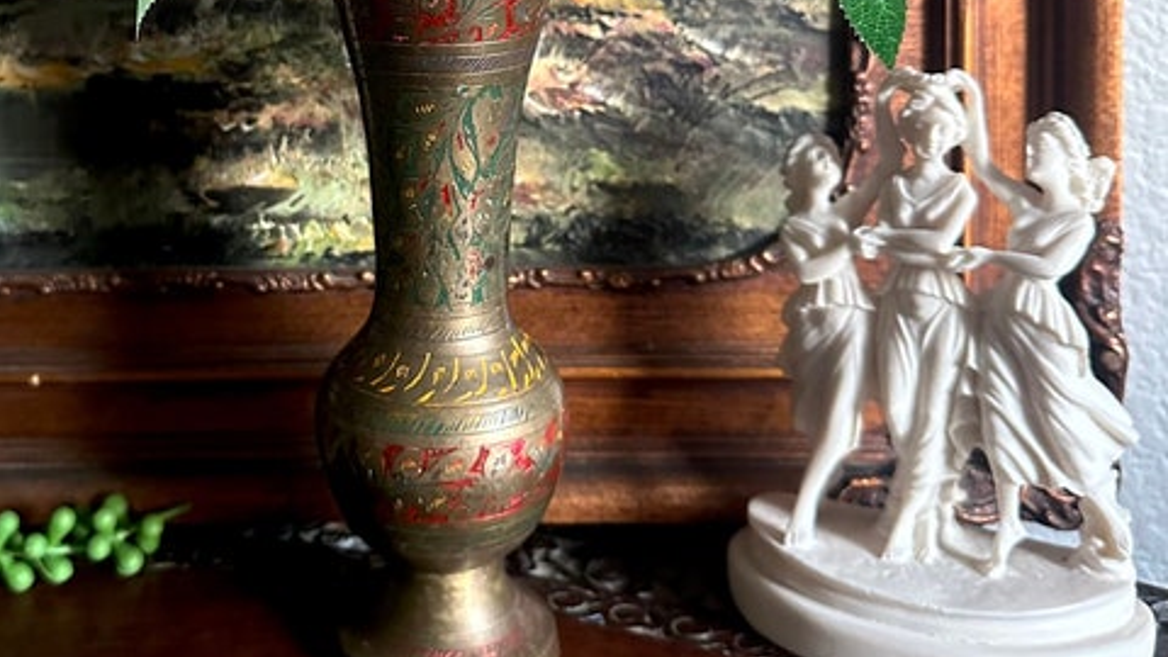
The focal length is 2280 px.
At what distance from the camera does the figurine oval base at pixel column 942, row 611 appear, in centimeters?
48.5cm

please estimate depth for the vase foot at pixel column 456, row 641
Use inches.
19.3in

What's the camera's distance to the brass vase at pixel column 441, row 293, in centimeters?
48.1cm

